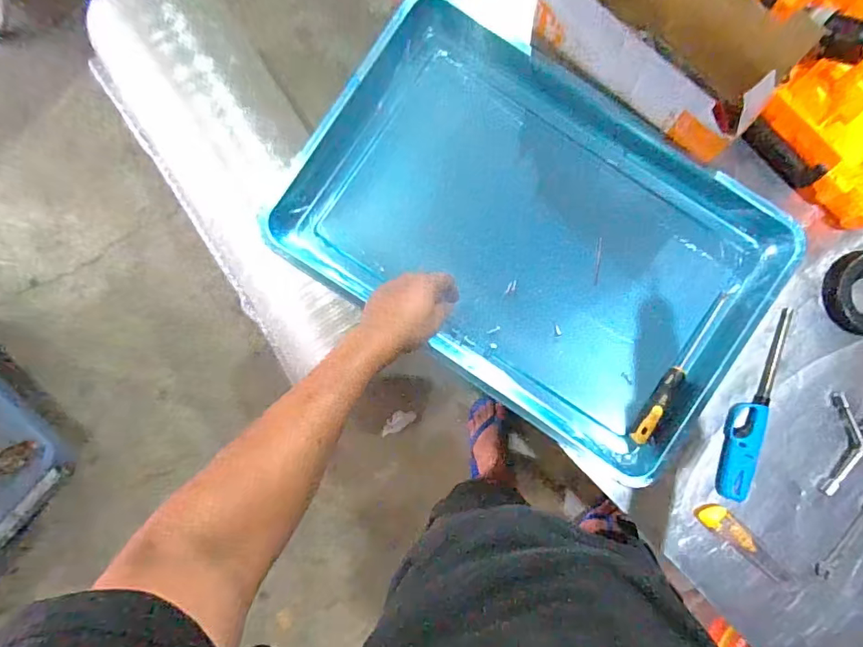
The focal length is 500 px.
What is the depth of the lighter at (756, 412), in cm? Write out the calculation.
Edges: (782, 309), (735, 503)
Actual size across the view ≈ 26.0 cm
Size in the image = √((782 - 735)² + (503 - 309)²) = 200 px
Depth = focal length × actual size / size in the image = 500 × 26.0 / 200 = 65.0 cm
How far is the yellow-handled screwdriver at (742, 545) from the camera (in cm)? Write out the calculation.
Edges: (697, 507), (788, 578)
Actual size across the view ≈ 15.2 cm
Size in the image = √((788 - 697)² + (578 - 507)²) = 115 px
Depth = focal length × actual size / size in the image = 500 × 15.2 / 115 = 66.1 cm
